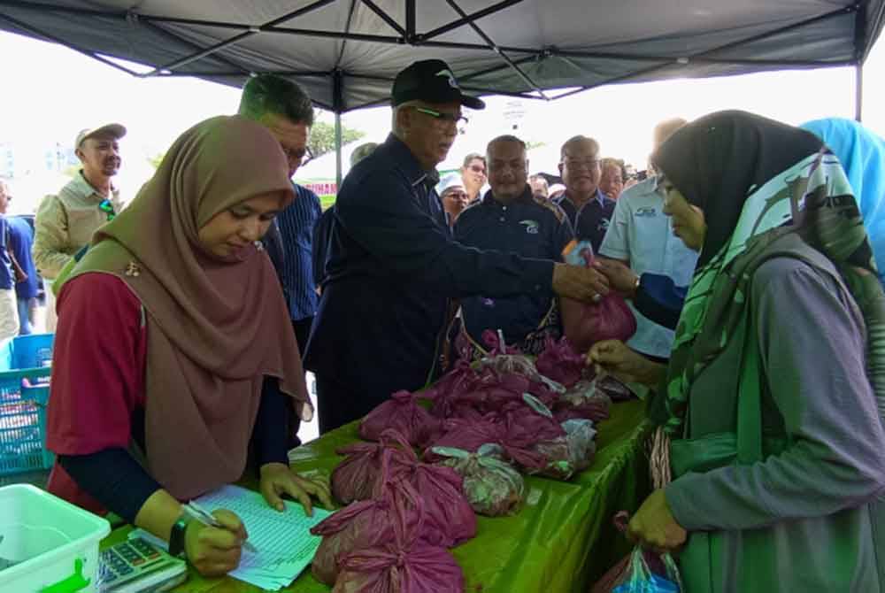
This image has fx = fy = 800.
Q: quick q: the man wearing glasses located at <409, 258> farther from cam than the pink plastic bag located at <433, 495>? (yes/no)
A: yes
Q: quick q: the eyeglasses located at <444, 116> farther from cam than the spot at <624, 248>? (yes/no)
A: no
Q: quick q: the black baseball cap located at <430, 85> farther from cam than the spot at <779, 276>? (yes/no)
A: yes
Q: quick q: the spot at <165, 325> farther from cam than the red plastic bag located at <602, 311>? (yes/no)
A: no
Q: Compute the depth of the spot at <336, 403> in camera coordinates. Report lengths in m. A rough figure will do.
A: roughly 2.26 meters
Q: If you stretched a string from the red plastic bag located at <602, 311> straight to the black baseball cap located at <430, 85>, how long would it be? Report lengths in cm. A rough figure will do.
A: roughly 74 centimeters
